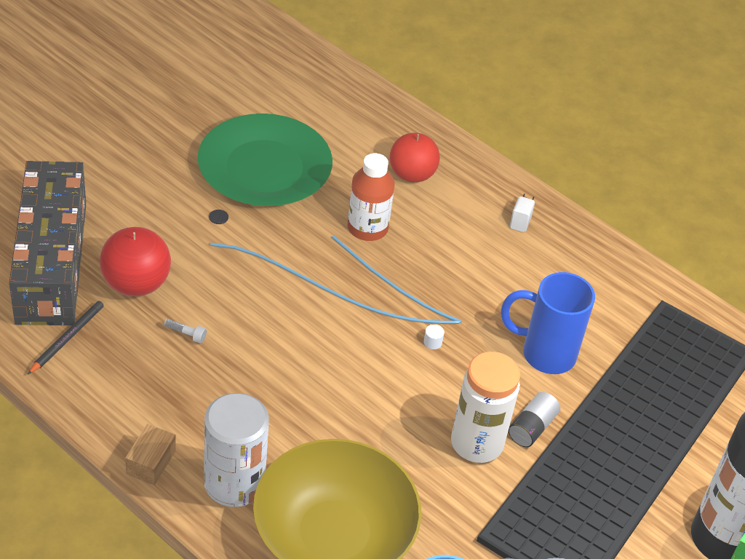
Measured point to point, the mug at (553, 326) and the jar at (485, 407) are 0.17 m apart.
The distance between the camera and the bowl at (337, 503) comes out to 1.59 m.
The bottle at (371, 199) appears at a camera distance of 1.81 m.
